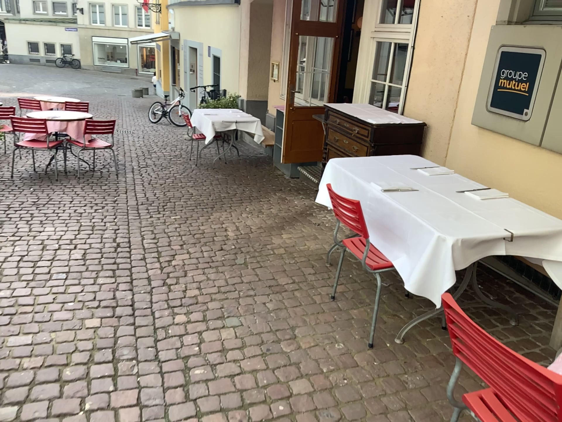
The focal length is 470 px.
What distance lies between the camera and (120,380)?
2.11 meters

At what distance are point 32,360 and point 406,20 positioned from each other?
4191mm

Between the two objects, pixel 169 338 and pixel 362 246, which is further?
pixel 362 246

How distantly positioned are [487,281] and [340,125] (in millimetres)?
2075

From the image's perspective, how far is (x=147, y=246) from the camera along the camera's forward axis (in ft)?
12.2

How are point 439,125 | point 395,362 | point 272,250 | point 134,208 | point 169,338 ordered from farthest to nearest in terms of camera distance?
point 134,208 → point 439,125 → point 272,250 → point 169,338 → point 395,362

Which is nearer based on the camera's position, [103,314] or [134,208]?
[103,314]

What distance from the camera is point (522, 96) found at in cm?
305

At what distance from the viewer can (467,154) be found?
12.0 ft

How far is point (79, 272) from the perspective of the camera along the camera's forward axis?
10.5 feet

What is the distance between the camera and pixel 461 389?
221 centimetres

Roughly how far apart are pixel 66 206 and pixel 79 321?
8.01ft

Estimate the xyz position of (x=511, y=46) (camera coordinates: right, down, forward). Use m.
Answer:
(1.56, -1.09, 3.12)

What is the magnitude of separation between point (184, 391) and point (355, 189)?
1.51m

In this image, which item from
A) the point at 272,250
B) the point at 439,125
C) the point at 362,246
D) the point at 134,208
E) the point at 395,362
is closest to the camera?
the point at 395,362

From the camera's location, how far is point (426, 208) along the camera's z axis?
94.9 inches

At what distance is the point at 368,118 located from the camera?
4242 millimetres

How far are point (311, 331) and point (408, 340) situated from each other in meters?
0.51

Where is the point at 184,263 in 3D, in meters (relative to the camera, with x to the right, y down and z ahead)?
(-0.67, 0.38, 3.41)

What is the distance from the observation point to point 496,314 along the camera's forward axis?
2.73 m

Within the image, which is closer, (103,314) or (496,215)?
(496,215)

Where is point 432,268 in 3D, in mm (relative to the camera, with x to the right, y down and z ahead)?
(705, 257, 2123)

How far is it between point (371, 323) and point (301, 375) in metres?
0.60
